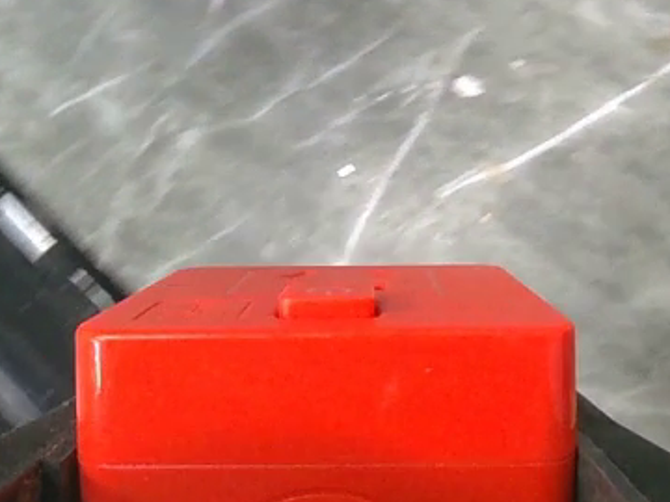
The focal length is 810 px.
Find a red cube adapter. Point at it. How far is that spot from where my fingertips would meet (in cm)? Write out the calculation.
Where the fingertips would meet: pixel (342, 367), depth ≈ 14.9 cm
Red cube adapter: pixel (328, 404), depth ≈ 8.7 cm
Forward = object depth - fingertip depth = 8.7 - 14.9 = -6.2 cm
Right of the fingertips ≈ 0.1 cm
Down from the fingertips ≈ -0.4 cm
Total distance = √(forward² + right² + down²) = √((-6.2)² + 0.1² + (-0.4)²) = 6.2 cm
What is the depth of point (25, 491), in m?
0.081
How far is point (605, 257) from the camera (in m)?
0.222
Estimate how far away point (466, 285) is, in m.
0.117
